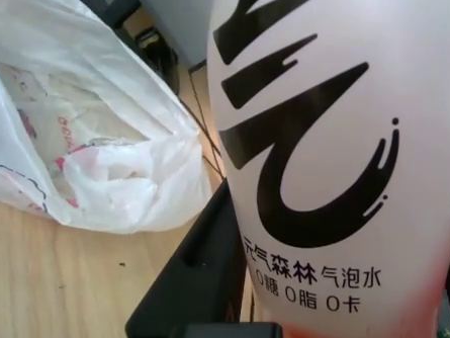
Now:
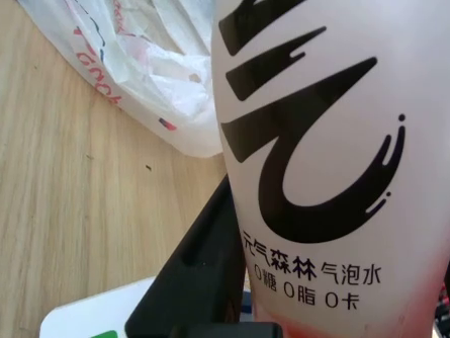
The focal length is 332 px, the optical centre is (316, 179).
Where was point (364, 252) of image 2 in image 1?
moved
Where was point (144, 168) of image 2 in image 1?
[118, 267]
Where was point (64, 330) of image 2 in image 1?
out of view
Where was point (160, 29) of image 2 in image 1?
[111, 117]
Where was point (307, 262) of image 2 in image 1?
moved
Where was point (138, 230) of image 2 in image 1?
[121, 329]
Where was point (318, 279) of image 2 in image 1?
moved
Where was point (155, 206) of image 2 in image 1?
[135, 298]
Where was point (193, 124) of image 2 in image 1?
[143, 226]
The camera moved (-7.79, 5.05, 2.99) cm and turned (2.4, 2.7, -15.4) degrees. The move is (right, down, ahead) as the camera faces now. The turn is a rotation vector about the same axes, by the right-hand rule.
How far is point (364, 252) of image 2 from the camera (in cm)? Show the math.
In image 1: it moved, so can't triangulate
Depth ~ 7.2 cm
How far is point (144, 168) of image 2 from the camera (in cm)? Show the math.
In image 1: (118, 267)
Lens distortion: small
With the camera's turn undone = (118, 267) rotated by (-2.4, -2.7, 15.4) degrees = (75, 224)
Disparity in x = 75 - 144 = -69 px
Pixels from centre = 75 - 316 = -241 px
Depth = (focal length * move right - pixels from centre * move ahead) / disparity = (332 * (-7.79) - (-241) * 2.99) / (-69) = (-2586.28 - (-720.59)) / (-69) = -1865.69 / (-69) = 27.0 cm
